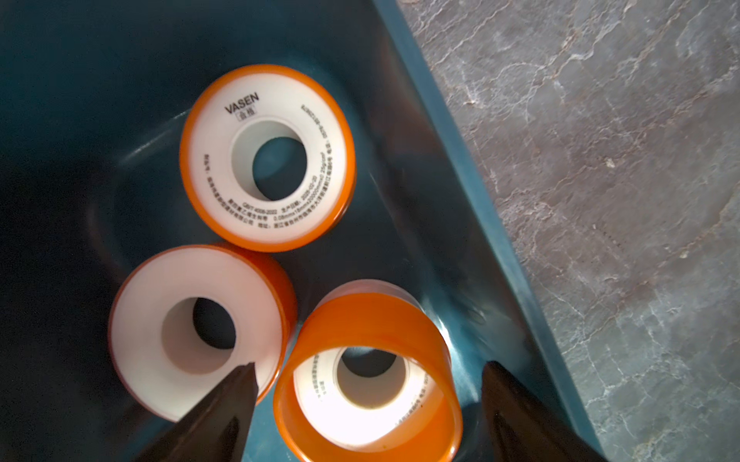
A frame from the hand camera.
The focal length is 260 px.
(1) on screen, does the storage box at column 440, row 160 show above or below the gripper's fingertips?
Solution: above
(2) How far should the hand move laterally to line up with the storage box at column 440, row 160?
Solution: right 21 millimetres
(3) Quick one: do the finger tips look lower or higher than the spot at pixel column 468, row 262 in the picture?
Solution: lower
